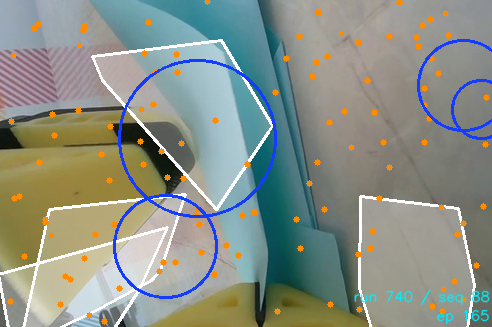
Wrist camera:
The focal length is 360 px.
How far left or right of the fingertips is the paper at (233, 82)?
left by 0.007 m
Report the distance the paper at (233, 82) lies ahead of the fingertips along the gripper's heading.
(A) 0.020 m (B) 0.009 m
A
